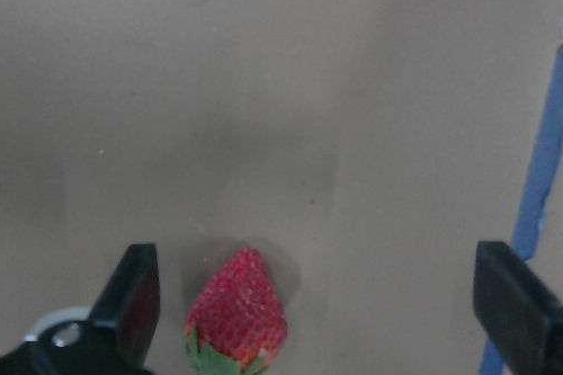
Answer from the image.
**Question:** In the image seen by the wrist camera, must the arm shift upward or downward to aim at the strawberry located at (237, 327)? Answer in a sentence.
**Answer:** Pointing the TCP at the strawberry located at (237, 327) means moving it in the image down.

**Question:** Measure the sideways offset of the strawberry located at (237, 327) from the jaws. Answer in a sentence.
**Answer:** Compared with the fingertips, the strawberry located at (237, 327) sits off to the side by 1 inch to the left.

